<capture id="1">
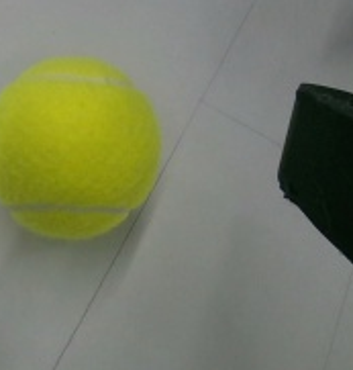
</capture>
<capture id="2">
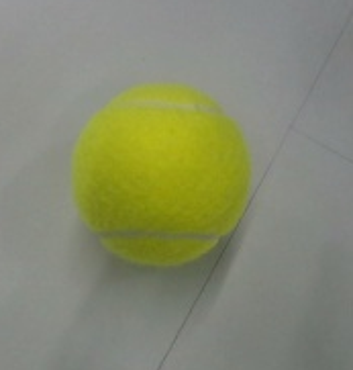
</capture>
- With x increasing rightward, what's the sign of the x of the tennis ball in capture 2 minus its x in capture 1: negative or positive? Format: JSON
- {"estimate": "positive"}
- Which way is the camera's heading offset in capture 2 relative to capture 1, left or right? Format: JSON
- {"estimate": "left"}
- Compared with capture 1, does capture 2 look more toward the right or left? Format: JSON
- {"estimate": "left"}
